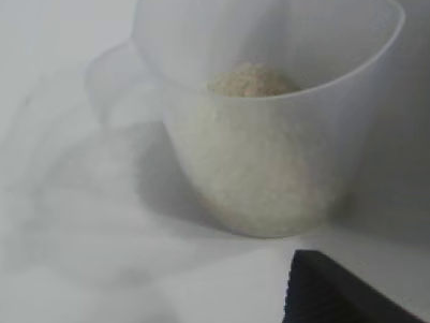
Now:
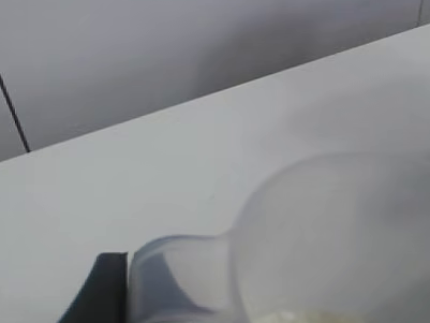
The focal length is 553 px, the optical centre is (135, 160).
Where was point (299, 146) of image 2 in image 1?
out of view
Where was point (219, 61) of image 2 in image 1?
out of view
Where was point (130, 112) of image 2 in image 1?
out of view
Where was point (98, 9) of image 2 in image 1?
out of view
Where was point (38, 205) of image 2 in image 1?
out of view
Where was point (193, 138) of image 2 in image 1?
out of view
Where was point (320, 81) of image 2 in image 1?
out of view
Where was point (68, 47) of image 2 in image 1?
out of view
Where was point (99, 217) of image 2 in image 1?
out of view
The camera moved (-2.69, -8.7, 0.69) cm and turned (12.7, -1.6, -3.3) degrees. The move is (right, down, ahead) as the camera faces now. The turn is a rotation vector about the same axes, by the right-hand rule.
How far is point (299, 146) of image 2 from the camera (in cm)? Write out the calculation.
In image 1: out of view, so can't triangulate
Estimated depth: about 37.7 cm
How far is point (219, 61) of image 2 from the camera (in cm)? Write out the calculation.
In image 1: out of view, so can't triangulate
Estimated depth: about 51.0 cm
